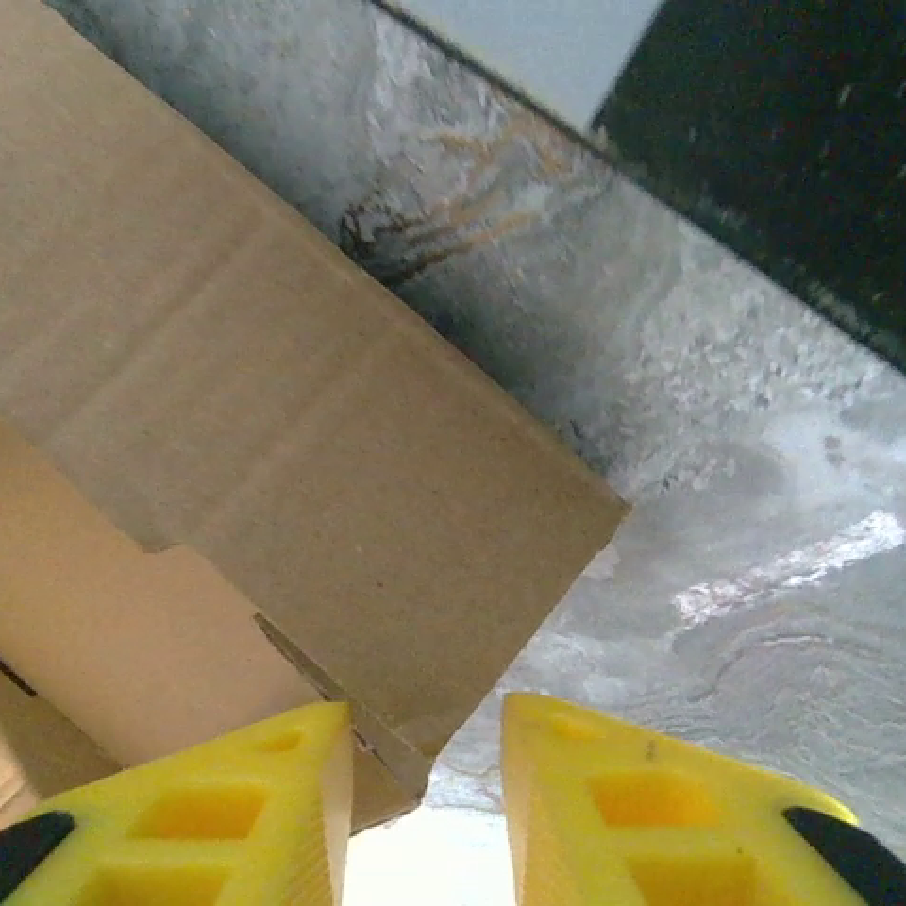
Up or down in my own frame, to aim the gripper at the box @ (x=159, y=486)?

up

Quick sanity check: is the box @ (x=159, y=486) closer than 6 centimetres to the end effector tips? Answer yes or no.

yes

